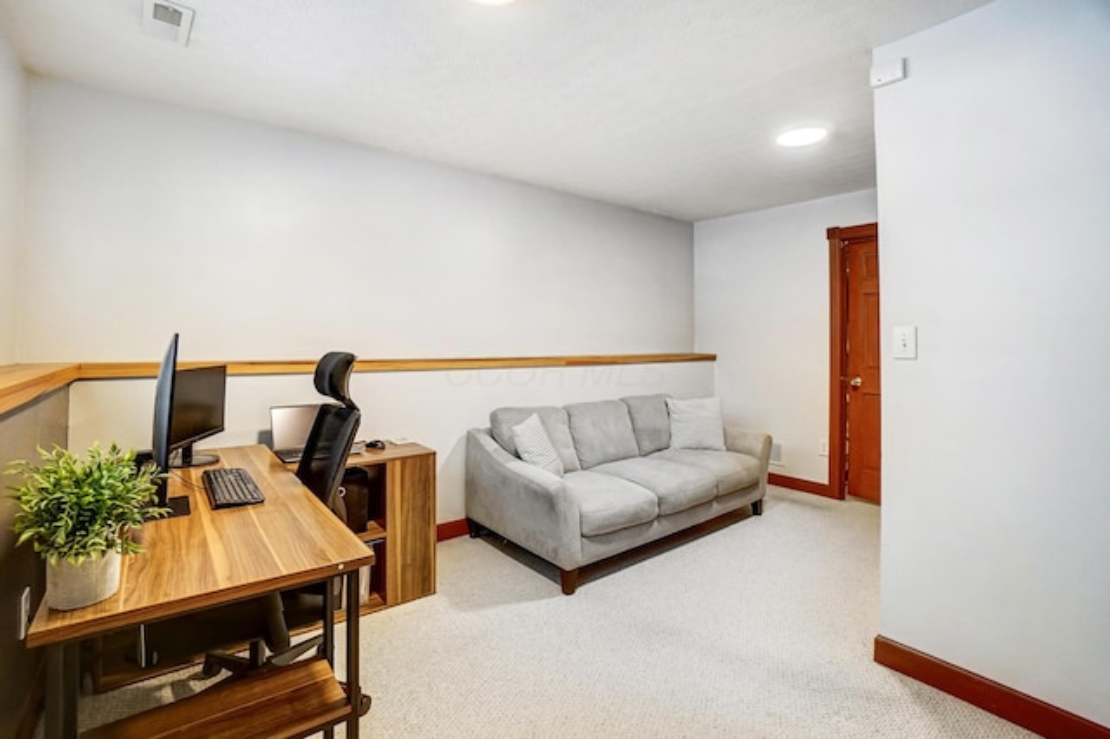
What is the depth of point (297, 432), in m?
2.62
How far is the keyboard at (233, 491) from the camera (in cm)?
178.9
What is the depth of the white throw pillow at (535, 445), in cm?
313.9
